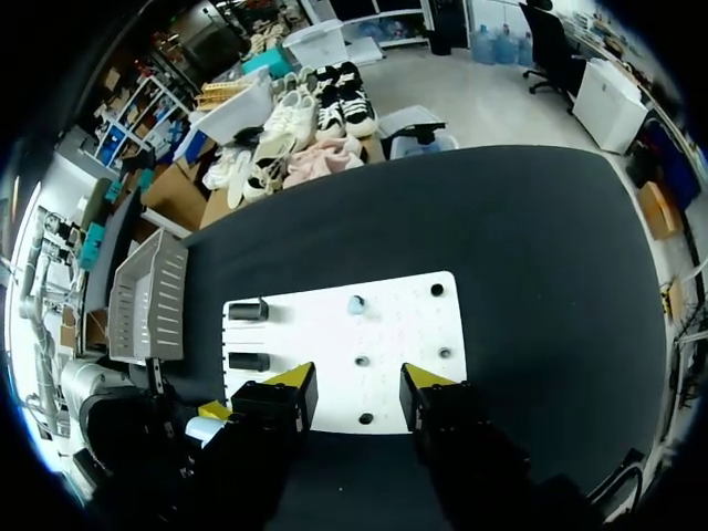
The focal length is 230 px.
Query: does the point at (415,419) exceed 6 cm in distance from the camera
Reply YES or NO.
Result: YES
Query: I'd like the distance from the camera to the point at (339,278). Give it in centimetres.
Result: 26.3
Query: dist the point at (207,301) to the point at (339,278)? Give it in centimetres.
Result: 23.2
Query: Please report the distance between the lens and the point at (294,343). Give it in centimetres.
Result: 24.8
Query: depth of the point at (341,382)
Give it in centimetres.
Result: 22.2
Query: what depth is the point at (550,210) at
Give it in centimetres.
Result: 21.1
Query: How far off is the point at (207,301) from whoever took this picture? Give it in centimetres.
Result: 31.9
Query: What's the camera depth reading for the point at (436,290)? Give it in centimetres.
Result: 21.8
